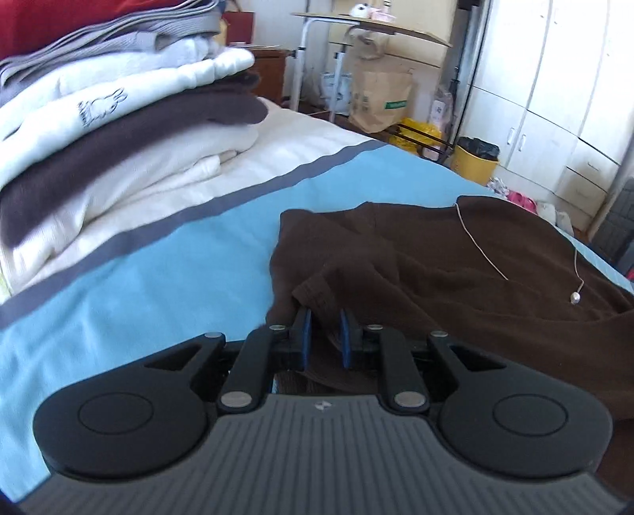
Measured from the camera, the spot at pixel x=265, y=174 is 334 mm away.
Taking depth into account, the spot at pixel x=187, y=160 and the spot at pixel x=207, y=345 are 247 mm apart.
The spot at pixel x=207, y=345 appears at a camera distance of 84 mm.
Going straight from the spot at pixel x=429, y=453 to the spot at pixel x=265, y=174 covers 328 mm.
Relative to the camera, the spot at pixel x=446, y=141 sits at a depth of 1441 mm.
